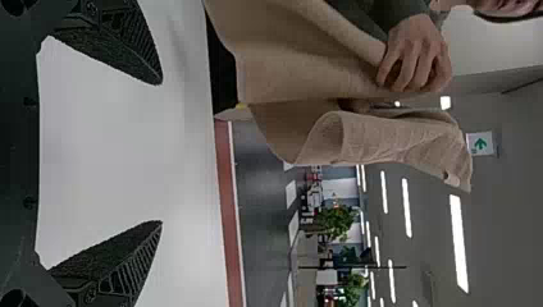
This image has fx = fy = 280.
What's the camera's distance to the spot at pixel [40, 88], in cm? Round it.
Approximately 25 cm.
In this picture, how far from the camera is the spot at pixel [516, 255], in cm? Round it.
The spot at pixel [516, 255] sits about 259 cm away.
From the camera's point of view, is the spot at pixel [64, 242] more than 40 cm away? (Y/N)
N
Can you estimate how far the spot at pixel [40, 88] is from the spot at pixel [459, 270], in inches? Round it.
Roughly 182 in.
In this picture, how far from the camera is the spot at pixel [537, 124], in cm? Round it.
It's 222 cm away.
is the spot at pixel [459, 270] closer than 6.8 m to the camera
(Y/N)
Y
